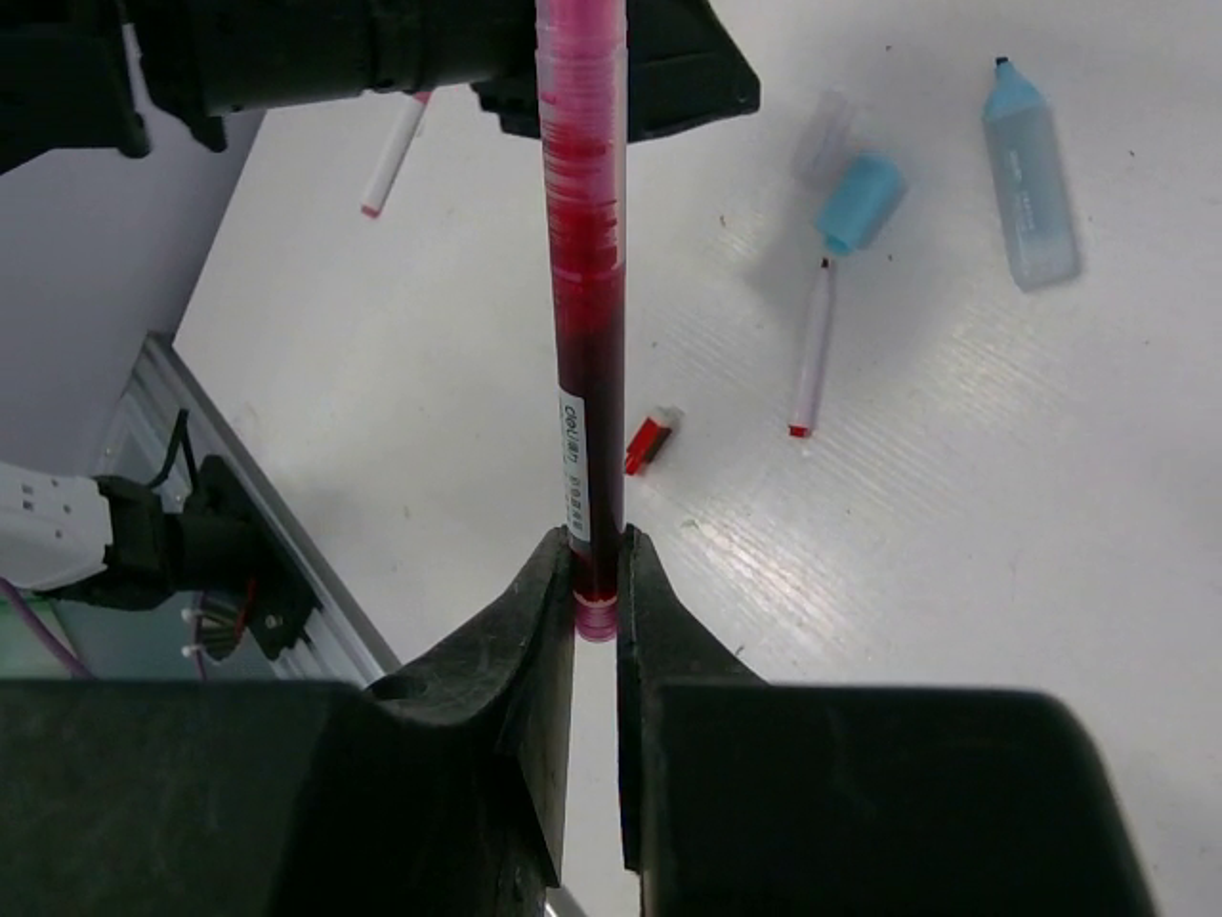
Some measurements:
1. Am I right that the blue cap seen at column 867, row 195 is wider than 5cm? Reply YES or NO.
NO.
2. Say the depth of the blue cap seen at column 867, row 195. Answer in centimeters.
34.6cm.
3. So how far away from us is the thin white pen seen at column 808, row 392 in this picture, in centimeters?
36.8cm.
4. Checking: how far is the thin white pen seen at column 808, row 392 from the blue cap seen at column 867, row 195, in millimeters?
95mm.
